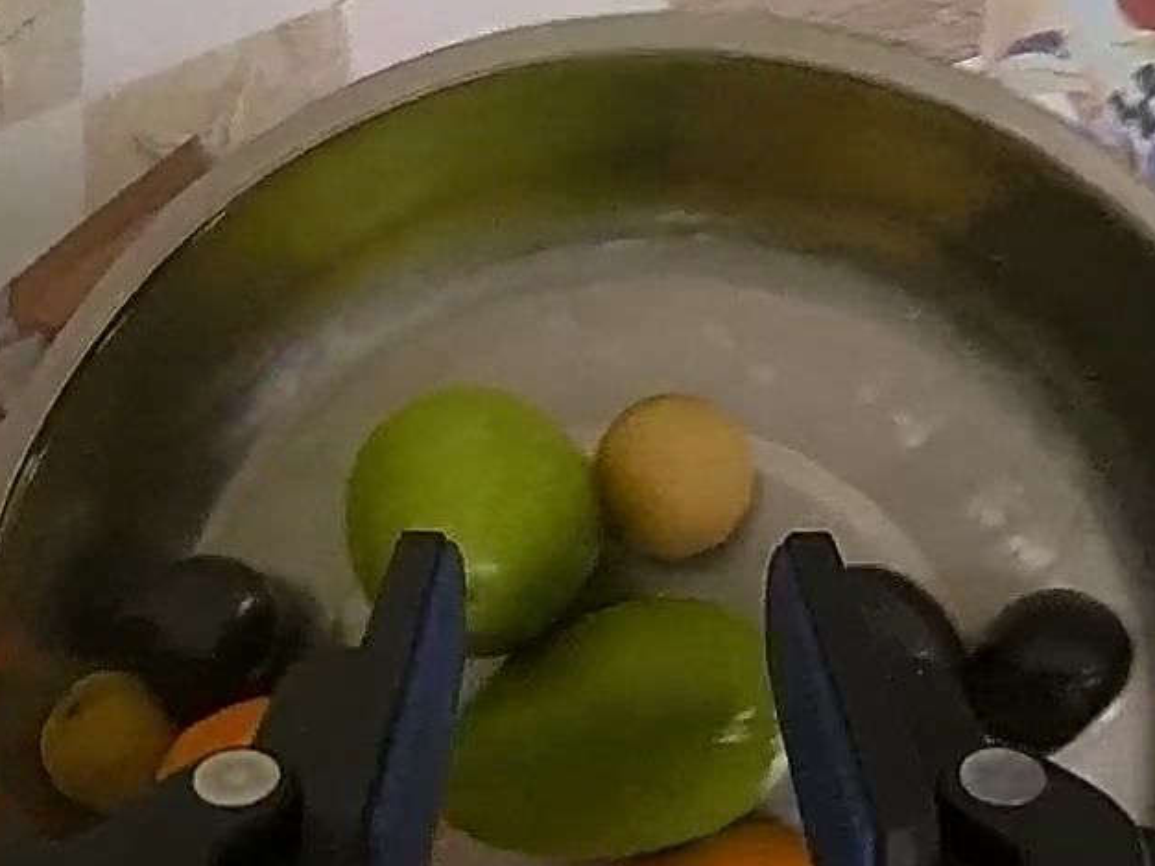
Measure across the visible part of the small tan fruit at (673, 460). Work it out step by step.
Real size ≈ 2.6 cm
Edge pixels: (654, 395), (702, 554)
Size in the image = √((702 - 654)² + (554 - 395)²) = 166 px
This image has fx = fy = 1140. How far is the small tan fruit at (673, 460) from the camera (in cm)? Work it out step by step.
Depth = focal length × real size / size in the image = 1140 × 2.6 / 166 = 17.9 cm
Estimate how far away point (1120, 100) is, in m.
0.200
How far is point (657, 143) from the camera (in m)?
0.194
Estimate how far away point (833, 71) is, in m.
0.177
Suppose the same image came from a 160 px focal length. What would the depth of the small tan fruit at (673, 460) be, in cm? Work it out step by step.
Depth = focal length × real size / size in the image = 160 × 2.6 / 166 = 2.5 cm
